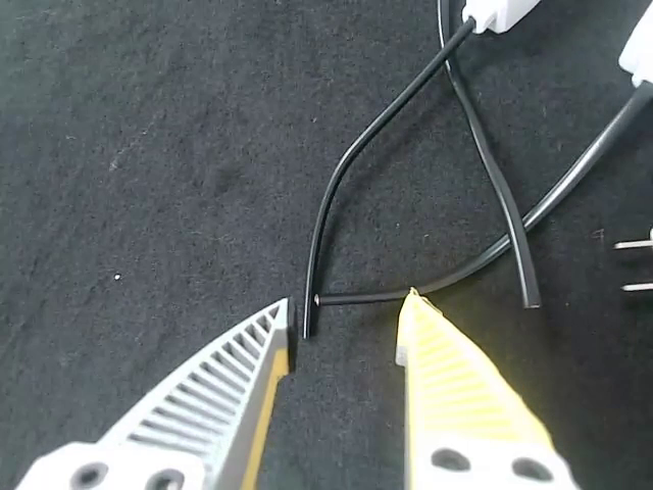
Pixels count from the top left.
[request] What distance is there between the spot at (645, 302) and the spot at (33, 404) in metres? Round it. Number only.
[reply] 0.23
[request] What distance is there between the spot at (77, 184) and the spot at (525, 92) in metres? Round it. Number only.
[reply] 0.19
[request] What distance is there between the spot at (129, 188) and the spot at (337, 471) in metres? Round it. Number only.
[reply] 0.14
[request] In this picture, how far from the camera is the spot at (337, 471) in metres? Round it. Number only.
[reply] 0.16
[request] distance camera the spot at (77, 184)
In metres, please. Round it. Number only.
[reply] 0.21
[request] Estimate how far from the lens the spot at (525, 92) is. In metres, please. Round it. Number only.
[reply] 0.17
